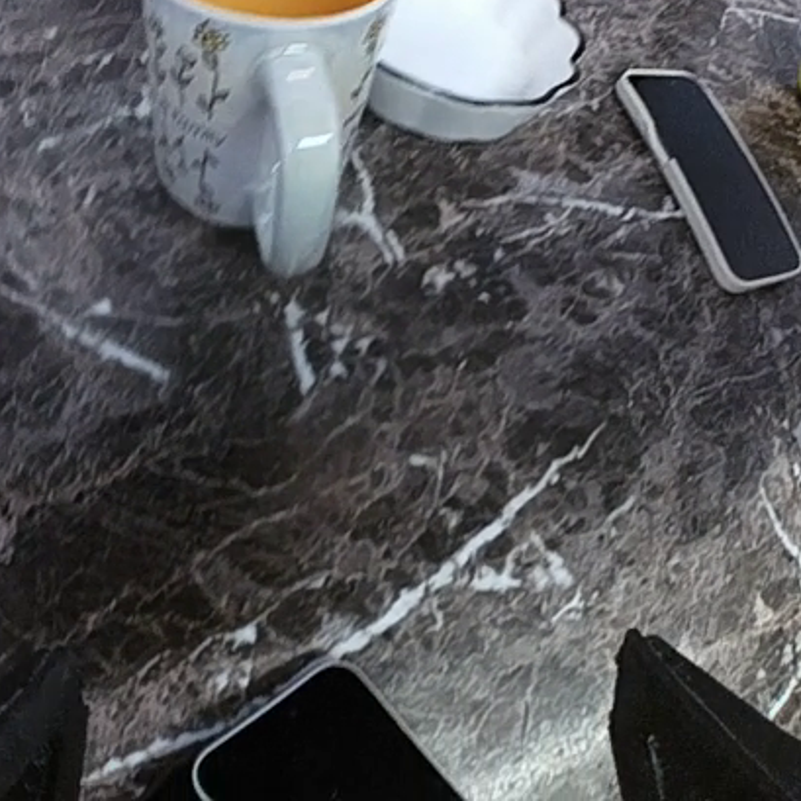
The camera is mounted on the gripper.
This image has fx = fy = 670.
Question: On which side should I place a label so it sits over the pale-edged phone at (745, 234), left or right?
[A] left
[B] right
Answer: B

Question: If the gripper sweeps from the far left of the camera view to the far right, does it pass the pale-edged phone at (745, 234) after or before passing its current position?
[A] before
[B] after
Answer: B

